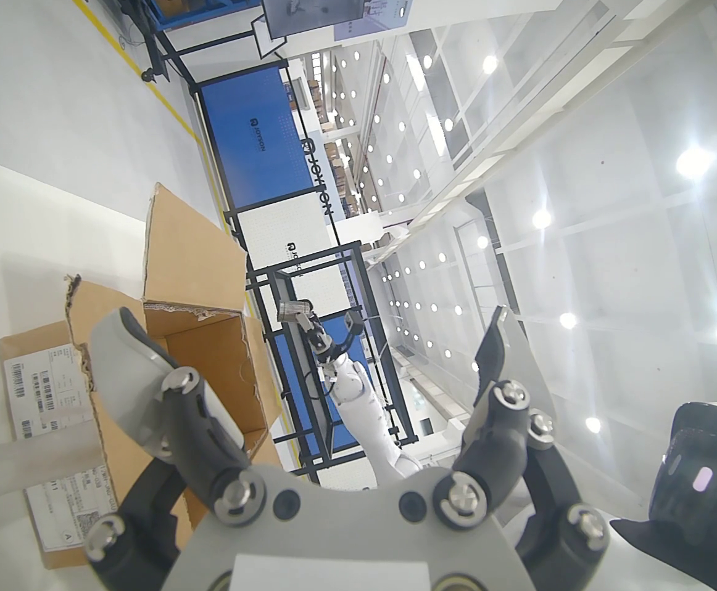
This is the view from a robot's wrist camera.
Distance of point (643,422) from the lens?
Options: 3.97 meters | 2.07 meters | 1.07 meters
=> 3.97 meters
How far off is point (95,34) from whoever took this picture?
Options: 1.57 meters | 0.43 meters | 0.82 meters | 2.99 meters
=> 1.57 meters
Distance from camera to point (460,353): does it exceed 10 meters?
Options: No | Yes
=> No
